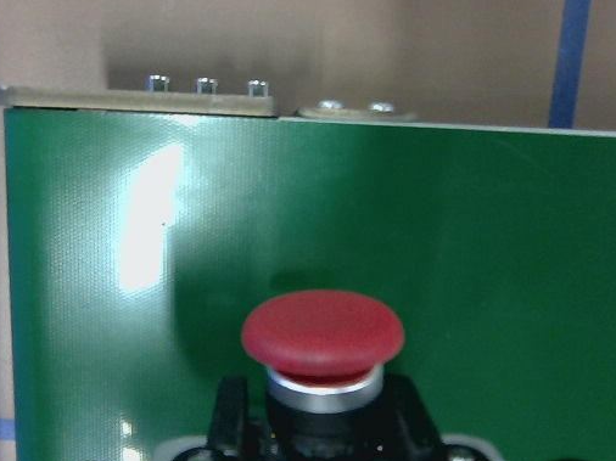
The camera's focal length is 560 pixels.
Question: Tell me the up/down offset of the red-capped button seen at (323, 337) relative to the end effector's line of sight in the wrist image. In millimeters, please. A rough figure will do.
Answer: 28 up

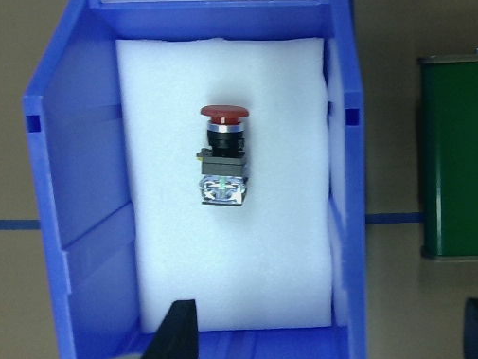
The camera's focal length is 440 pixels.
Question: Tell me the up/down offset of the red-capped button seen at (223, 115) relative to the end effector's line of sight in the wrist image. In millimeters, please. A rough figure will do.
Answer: 64 up

